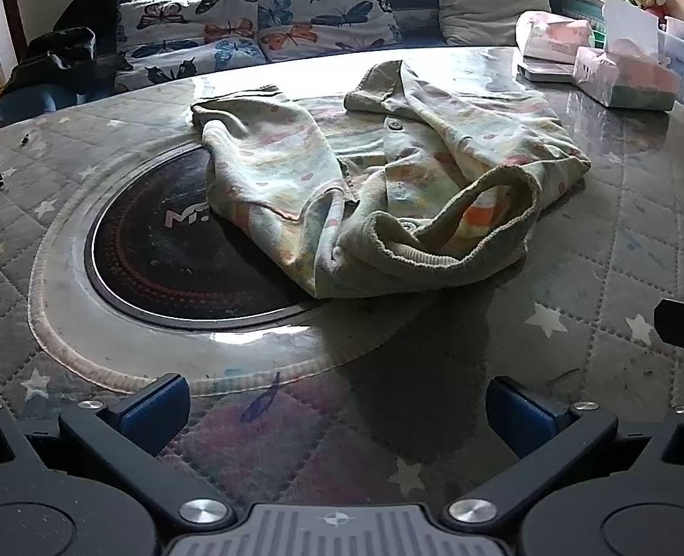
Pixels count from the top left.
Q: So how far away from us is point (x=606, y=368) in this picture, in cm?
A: ~20.6 cm.
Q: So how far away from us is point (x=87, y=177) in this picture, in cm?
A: ~37.0 cm.
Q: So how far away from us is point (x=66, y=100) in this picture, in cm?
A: ~122.8 cm.
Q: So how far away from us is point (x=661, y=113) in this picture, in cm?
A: ~46.4 cm.
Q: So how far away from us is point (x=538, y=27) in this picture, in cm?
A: ~57.2 cm.
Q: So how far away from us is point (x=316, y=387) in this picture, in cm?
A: ~21.0 cm.
